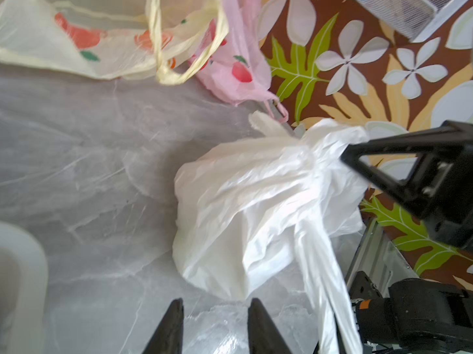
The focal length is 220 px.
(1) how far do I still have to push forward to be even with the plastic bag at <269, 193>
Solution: roughly 10.3 cm
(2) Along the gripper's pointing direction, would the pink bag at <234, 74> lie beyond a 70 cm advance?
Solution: no
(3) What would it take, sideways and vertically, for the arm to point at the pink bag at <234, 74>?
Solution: 4.1 cm to the right, then 8.1 cm up
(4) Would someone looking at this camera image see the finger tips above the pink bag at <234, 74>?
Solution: no
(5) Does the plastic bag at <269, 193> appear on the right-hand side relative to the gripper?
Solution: yes
